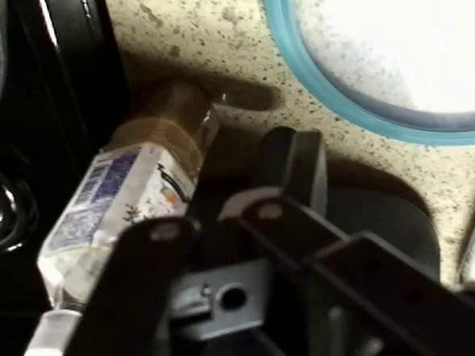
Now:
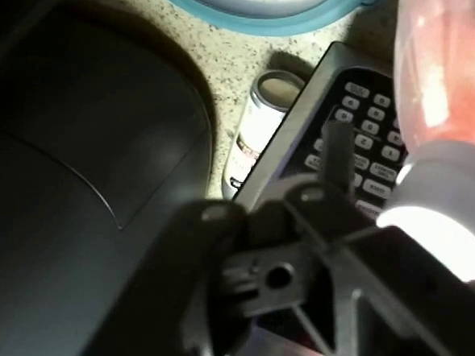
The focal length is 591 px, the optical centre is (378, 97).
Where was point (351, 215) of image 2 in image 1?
on the gripper
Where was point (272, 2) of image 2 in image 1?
out of view
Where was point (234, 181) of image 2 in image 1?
out of view
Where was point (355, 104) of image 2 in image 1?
out of view
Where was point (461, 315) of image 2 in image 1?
on the gripper
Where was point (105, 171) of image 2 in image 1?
hidden
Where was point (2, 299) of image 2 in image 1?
out of view
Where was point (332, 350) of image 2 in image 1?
on the gripper
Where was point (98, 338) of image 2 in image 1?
on the gripper
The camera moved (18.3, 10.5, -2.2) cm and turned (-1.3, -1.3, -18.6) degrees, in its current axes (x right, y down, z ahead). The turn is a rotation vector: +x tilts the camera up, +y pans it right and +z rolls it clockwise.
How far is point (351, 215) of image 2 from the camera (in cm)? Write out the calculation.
Same point in image 1: it moves with the camera, so can't triangulate
Estimated depth ≈ 11.3 cm
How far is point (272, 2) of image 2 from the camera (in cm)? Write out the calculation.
Same point in image 1: out of view, so can't triangulate
Estimated depth ≈ 48.0 cm
